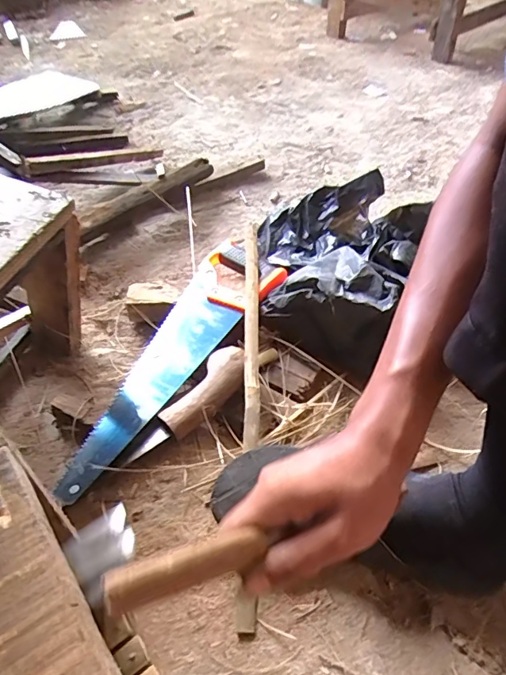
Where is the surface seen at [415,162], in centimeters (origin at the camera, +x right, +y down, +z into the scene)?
(35.7, -38.1, 103.8)

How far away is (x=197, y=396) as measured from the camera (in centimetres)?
51.5

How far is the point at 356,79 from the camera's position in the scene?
139.5 centimetres

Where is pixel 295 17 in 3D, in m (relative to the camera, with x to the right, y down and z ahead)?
(0.169, -1.273, 1.888)

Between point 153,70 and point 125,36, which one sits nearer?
point 153,70

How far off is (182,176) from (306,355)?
17.97 inches

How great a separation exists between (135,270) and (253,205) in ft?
0.897

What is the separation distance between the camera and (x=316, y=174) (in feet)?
3.284

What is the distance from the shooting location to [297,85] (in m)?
1.359

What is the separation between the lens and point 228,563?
270mm

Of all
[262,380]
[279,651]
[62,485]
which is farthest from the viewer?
[262,380]

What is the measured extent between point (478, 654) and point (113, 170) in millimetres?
955

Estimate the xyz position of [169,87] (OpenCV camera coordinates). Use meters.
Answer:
(-0.243, -0.726, 1.380)

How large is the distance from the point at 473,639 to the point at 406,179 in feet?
2.775

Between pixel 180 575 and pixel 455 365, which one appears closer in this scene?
pixel 180 575

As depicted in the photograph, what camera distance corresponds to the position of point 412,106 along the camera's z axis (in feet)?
4.106

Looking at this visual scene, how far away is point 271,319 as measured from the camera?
2.007ft

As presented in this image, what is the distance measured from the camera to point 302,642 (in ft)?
1.216

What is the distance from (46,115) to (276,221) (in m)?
0.742

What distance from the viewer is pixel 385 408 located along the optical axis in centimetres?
30.7

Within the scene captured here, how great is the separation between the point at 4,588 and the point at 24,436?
1.271ft

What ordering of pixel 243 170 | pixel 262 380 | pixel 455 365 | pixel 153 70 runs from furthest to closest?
pixel 153 70
pixel 243 170
pixel 262 380
pixel 455 365

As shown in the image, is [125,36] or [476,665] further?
[125,36]
